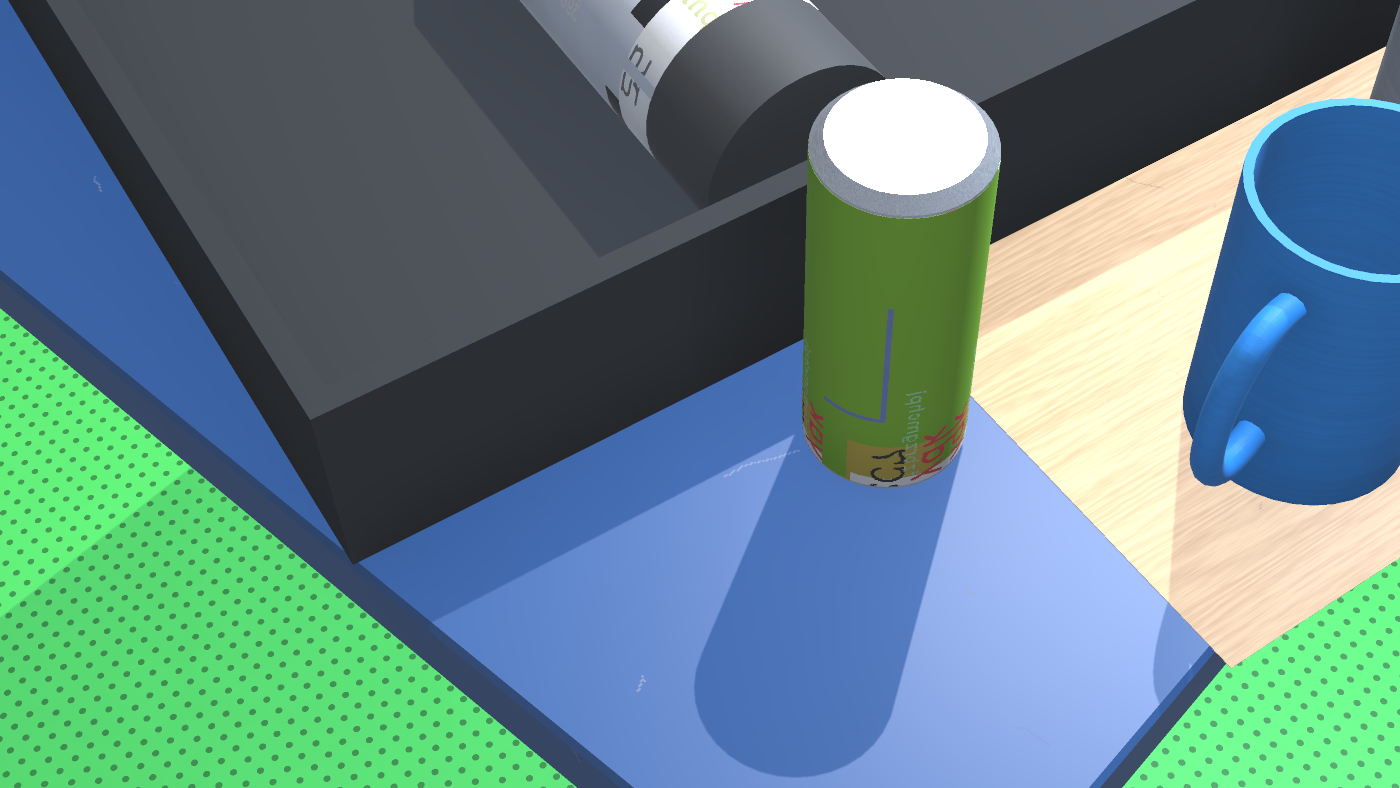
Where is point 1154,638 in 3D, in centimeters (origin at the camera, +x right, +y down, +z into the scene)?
(13.7, 7.4, 60.7)

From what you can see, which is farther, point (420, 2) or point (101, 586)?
point (101, 586)

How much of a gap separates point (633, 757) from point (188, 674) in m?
0.985

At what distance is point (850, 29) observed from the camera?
77.3 cm

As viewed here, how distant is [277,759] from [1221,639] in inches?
38.70

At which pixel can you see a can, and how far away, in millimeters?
(895, 277), 559 millimeters

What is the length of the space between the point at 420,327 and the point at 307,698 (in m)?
0.857

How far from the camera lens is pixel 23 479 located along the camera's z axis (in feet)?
5.294

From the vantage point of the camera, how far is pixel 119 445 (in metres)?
1.632

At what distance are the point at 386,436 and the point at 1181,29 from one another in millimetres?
300

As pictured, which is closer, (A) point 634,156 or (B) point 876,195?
(B) point 876,195

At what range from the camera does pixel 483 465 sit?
63.3 cm

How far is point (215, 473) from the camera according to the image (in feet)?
2.214

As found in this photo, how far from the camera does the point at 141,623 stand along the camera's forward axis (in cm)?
152.7

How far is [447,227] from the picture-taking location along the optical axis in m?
0.715

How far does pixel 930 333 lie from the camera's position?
0.580m

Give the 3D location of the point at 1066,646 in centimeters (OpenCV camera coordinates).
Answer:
(11.0, 7.6, 60.7)

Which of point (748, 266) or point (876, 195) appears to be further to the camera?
point (748, 266)
